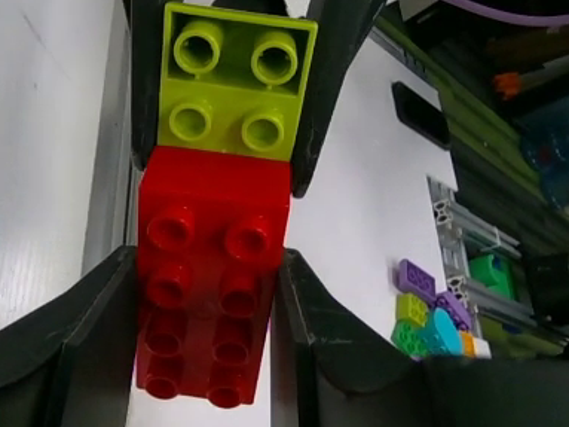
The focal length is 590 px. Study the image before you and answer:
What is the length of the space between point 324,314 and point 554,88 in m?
4.40

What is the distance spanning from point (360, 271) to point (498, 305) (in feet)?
1.07

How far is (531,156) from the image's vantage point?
430.1cm

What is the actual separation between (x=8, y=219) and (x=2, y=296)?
0.180ft

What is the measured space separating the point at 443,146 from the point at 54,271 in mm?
750

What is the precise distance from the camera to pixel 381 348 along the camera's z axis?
0.09m

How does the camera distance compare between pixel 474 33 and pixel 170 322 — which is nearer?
pixel 170 322

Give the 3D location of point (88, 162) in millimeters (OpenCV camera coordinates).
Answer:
(-157, -40, 454)

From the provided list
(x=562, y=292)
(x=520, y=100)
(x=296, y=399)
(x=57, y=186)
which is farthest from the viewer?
(x=520, y=100)

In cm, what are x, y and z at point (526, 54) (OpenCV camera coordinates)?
(161.5, -107.0, 407.1)

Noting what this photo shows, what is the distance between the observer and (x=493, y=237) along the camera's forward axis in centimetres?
96.9

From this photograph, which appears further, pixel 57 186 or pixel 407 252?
pixel 407 252

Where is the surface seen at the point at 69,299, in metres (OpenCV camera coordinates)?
(-0.039, 0.016, 0.103)

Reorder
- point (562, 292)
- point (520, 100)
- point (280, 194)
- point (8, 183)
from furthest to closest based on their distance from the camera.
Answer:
point (520, 100) → point (562, 292) → point (8, 183) → point (280, 194)

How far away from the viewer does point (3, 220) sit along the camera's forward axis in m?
0.38

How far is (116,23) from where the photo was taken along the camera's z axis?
1.745 feet

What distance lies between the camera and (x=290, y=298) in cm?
11.0

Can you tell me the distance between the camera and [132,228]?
0.46 meters

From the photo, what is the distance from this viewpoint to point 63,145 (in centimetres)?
44.1

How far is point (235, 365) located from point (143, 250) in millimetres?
35

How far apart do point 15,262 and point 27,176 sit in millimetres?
67

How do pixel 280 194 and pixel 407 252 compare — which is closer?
pixel 280 194

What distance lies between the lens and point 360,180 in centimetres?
75.5
